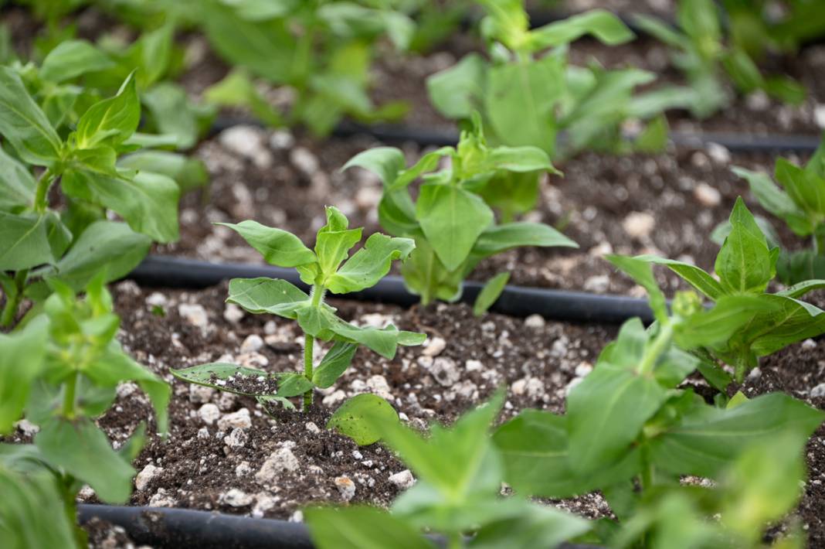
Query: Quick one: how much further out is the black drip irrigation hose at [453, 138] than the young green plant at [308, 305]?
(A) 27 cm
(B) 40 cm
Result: B
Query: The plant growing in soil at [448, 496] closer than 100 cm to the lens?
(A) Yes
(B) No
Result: A
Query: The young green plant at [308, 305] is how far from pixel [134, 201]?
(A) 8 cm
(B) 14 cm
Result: B
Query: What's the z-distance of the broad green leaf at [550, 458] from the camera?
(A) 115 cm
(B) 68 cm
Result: B
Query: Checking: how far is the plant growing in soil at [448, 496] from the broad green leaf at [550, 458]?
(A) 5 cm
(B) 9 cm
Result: B
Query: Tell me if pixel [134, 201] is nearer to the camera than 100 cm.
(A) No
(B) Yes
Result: B
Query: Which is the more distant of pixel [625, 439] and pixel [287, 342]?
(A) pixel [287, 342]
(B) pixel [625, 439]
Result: A
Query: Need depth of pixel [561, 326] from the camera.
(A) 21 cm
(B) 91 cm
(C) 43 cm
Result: B
